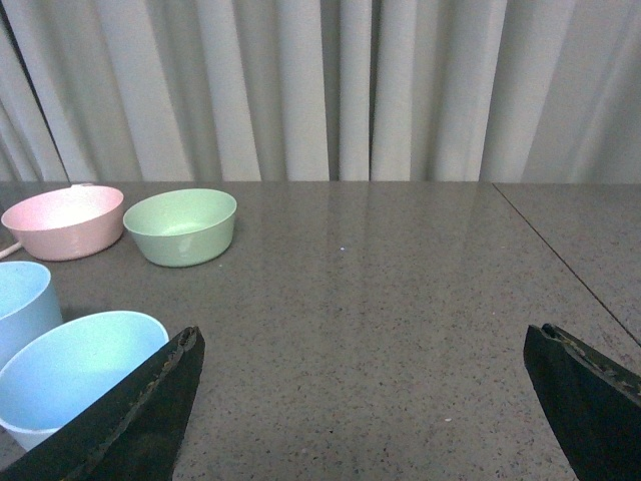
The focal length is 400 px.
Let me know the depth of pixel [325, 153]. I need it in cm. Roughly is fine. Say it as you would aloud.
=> sixty-two centimetres
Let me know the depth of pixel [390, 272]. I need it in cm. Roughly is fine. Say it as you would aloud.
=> forty centimetres
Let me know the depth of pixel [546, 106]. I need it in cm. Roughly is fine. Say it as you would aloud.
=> fifty-eight centimetres
